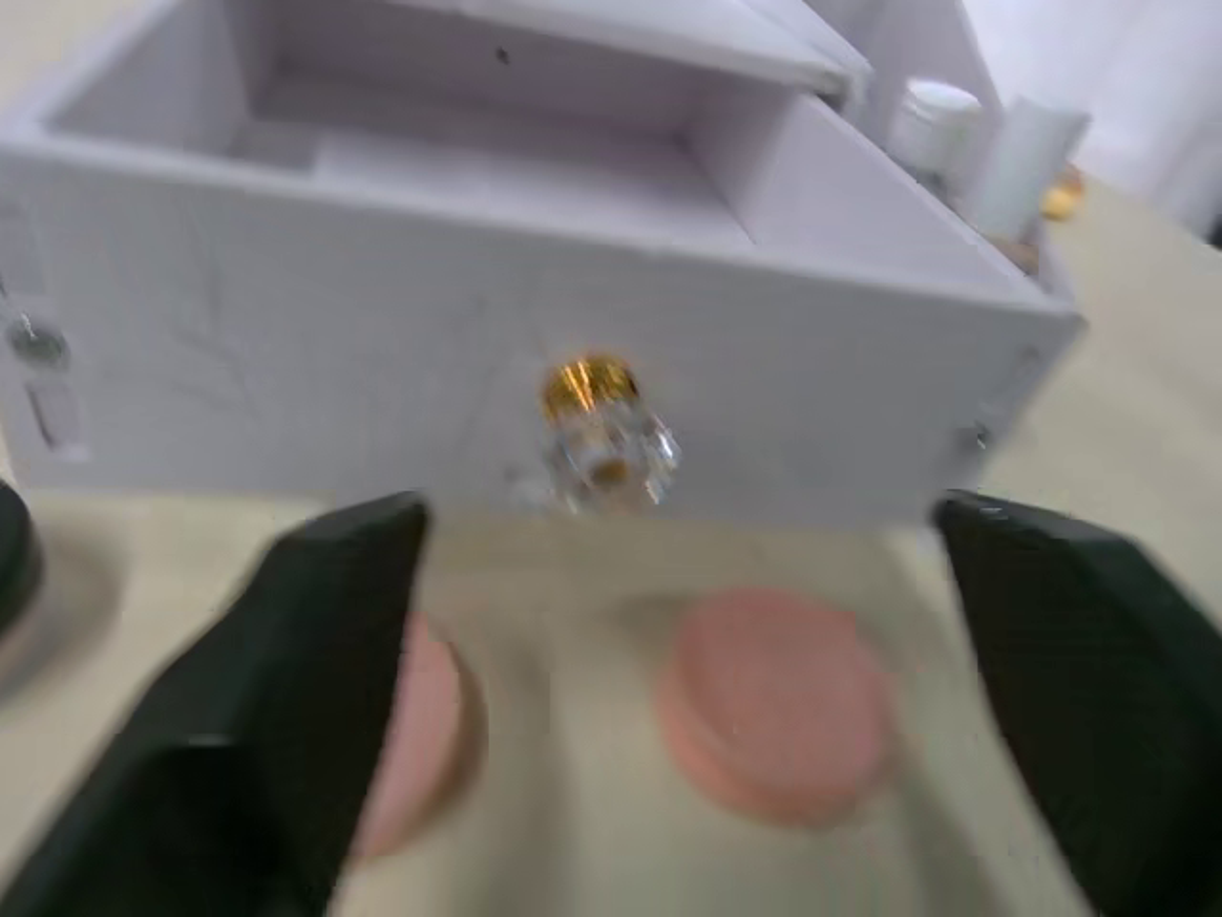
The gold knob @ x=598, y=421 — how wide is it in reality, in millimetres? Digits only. 16
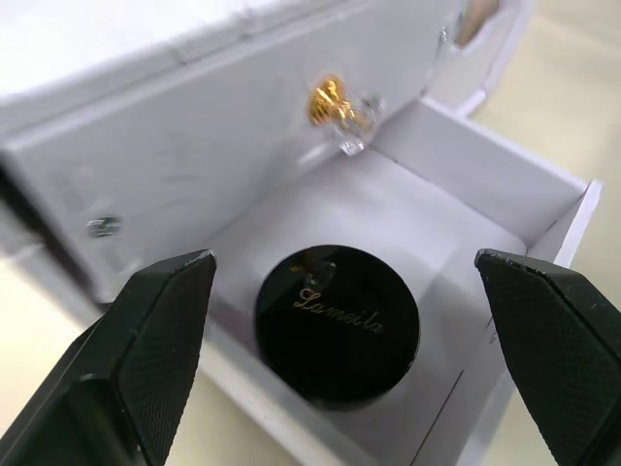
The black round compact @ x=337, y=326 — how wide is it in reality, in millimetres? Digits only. 42
